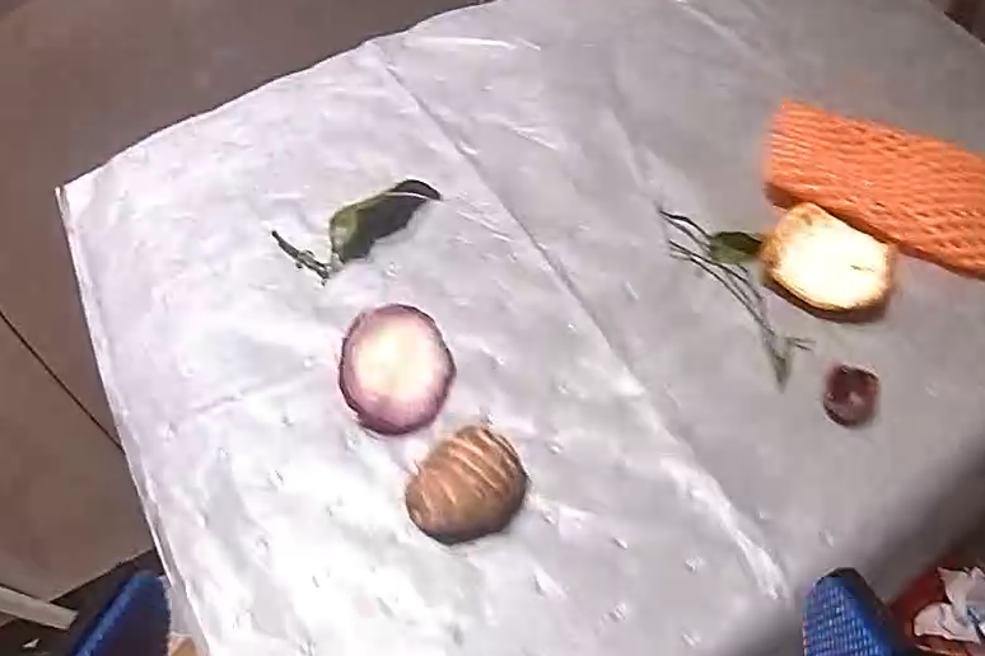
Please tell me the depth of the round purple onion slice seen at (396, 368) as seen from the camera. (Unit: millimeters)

304 mm

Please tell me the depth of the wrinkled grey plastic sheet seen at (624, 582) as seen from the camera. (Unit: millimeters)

272 mm

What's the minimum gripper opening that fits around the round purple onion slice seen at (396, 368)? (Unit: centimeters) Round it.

5 cm

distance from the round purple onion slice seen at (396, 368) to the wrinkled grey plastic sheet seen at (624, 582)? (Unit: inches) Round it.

5 in

